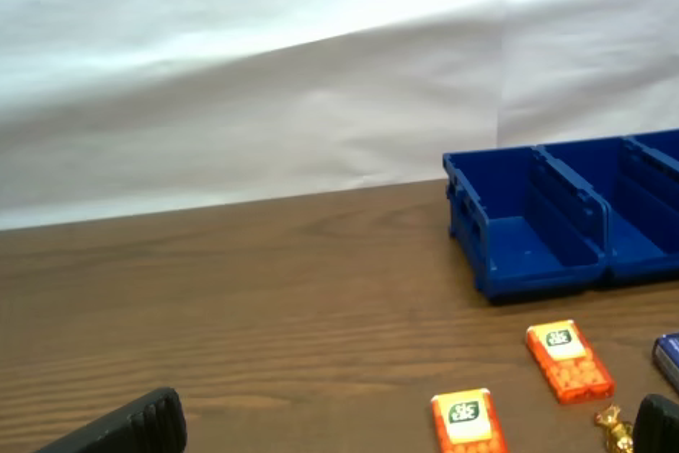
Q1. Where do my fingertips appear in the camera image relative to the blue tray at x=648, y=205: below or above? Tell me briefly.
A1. In the camera image, the fingertips are below the blue tray at x=648, y=205.

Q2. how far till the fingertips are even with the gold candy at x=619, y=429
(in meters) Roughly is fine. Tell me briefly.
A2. 0.14 m more.

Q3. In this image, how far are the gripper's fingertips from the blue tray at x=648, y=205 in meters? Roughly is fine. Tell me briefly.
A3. Roughly 0.44 m.

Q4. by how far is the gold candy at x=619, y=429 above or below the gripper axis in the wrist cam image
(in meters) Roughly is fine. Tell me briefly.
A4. Moving 0.14 m down aligns it.

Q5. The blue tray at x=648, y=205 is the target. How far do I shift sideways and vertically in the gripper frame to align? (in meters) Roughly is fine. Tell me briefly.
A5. Go 0.22 m to the right and 0.09 m down.

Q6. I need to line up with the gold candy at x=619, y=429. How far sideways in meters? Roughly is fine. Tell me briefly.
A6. Approximately 0.12 m to the right.

